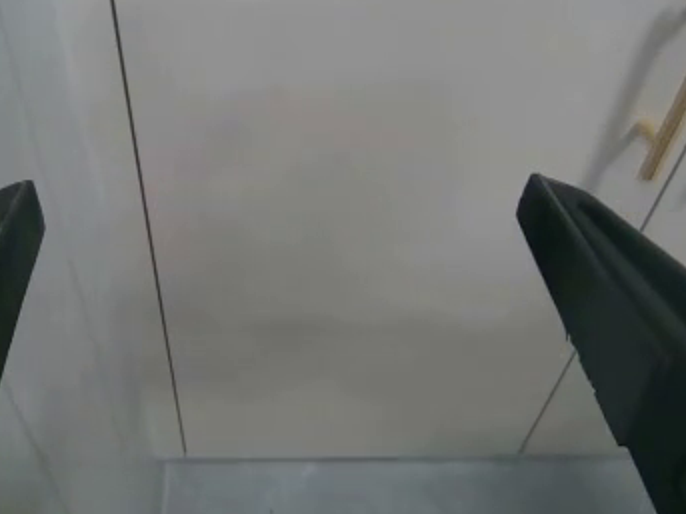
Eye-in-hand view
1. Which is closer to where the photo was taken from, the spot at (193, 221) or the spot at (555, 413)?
spot at (193, 221)
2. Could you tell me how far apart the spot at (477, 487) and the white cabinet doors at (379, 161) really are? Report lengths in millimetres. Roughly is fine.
585
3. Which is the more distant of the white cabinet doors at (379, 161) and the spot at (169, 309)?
spot at (169, 309)
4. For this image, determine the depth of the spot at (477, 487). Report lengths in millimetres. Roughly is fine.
888
